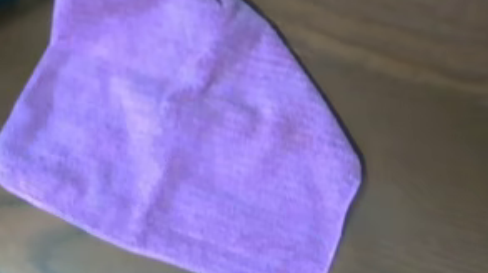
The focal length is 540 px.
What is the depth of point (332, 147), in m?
0.429
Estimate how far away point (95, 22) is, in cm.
45.1
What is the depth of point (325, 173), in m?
0.427
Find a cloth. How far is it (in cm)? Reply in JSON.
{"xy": [172, 143], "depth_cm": 43.5}
